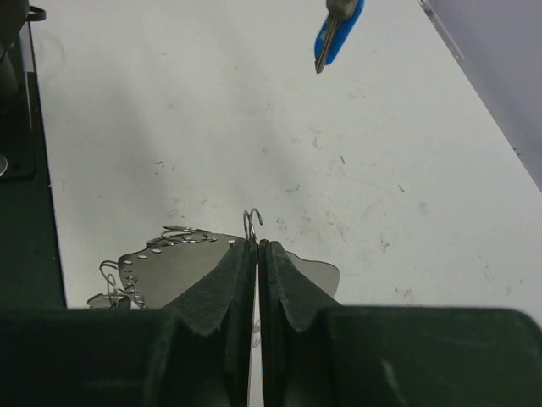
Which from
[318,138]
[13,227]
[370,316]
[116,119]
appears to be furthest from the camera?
[318,138]

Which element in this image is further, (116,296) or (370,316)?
(116,296)

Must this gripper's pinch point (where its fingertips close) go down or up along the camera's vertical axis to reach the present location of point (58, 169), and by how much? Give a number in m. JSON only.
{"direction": "up", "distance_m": 0.053}

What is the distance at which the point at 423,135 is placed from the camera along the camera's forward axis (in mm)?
577

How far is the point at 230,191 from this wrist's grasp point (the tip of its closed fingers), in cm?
27.5

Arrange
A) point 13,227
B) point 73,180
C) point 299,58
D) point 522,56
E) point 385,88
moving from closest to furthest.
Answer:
1. point 13,227
2. point 73,180
3. point 299,58
4. point 385,88
5. point 522,56

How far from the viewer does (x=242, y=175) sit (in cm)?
43.4

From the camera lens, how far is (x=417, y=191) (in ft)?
1.70

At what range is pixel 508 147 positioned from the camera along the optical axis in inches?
25.23

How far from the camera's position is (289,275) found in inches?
4.06

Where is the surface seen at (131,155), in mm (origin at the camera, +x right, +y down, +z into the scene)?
(-153, -52, 399)

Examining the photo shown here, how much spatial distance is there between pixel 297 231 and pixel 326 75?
272 mm

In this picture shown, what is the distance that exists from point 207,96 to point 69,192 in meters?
0.21

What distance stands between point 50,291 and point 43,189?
0.333ft

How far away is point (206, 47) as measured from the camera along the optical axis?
509 mm

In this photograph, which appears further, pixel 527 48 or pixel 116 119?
pixel 527 48

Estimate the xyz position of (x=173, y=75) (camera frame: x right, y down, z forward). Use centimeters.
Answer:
(-12.5, -16.3, 46.8)

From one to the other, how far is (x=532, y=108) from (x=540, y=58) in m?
0.08

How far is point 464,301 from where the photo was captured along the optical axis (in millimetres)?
460

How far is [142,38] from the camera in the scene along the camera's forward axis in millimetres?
479

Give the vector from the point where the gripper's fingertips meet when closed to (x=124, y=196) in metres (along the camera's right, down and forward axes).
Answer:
(-0.146, -0.025, 0.227)

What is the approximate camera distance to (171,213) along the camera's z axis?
1.263ft

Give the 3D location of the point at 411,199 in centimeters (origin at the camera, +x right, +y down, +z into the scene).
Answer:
(19.2, -0.5, 50.7)

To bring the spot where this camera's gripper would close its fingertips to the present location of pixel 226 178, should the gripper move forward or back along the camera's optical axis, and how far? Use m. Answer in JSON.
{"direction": "forward", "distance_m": 0.276}

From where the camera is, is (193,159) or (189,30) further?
(189,30)

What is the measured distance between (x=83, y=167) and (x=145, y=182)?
0.209 ft

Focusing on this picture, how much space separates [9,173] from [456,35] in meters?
0.81
